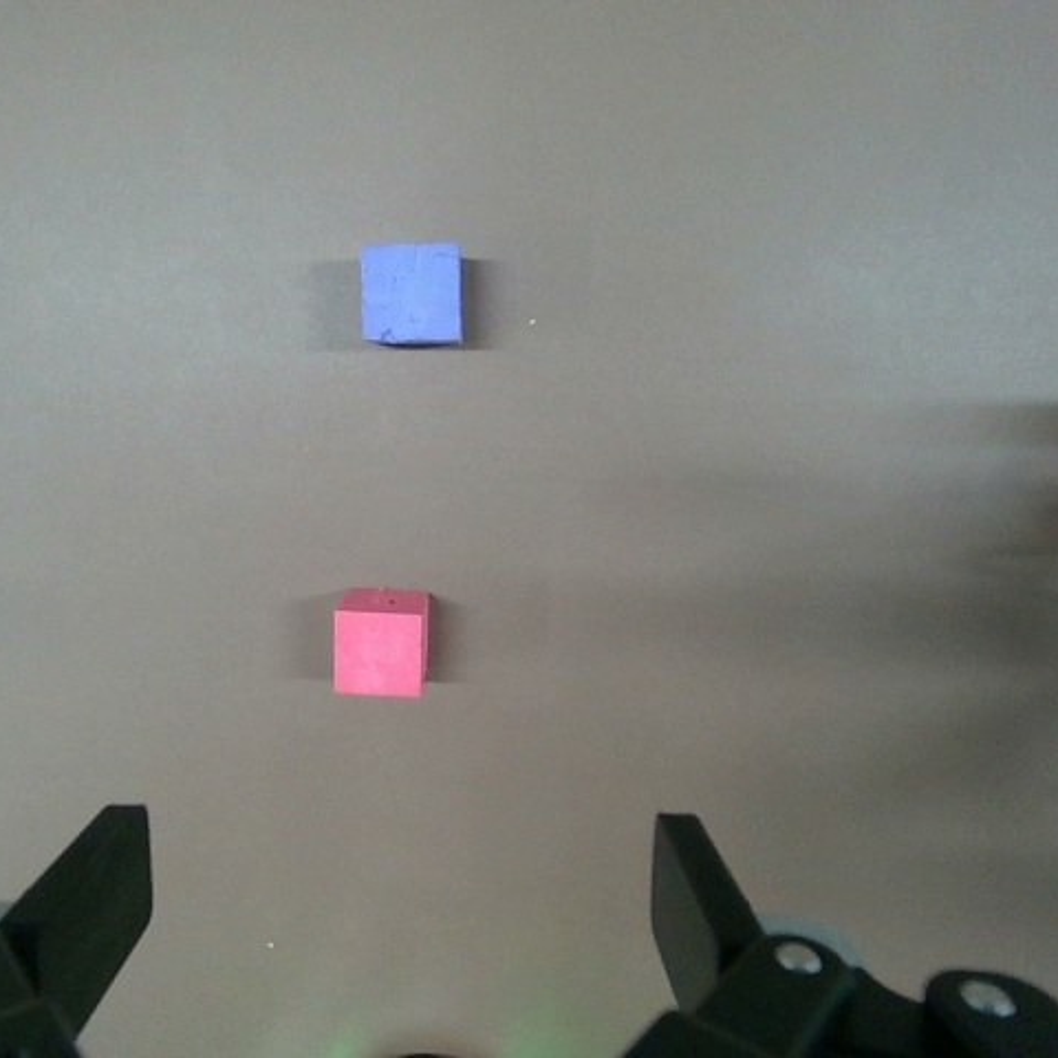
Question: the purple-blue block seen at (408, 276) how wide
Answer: roughly 0.06 metres

